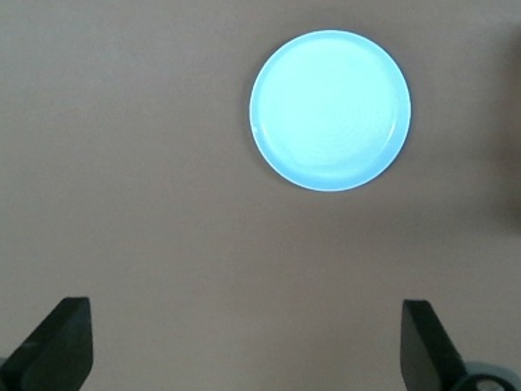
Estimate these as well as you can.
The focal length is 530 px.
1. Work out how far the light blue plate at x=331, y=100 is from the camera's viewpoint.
0.622 m
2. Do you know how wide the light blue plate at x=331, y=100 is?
0.186 m
